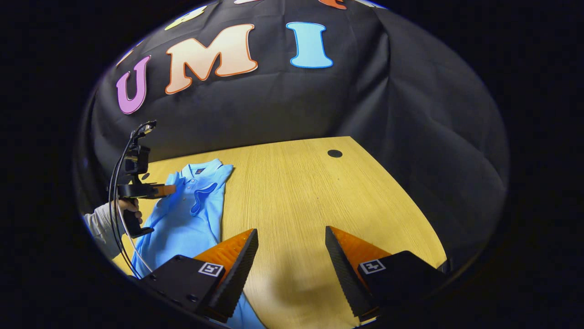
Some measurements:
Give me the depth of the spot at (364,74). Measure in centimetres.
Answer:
46.8 centimetres.
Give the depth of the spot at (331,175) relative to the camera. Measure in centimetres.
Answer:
41.0 centimetres.
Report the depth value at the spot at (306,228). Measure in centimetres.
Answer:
27.6 centimetres.
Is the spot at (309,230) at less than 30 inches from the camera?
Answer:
Yes.
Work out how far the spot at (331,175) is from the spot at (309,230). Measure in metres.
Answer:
0.199 metres.
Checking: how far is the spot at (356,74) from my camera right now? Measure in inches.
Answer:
18.2 inches.
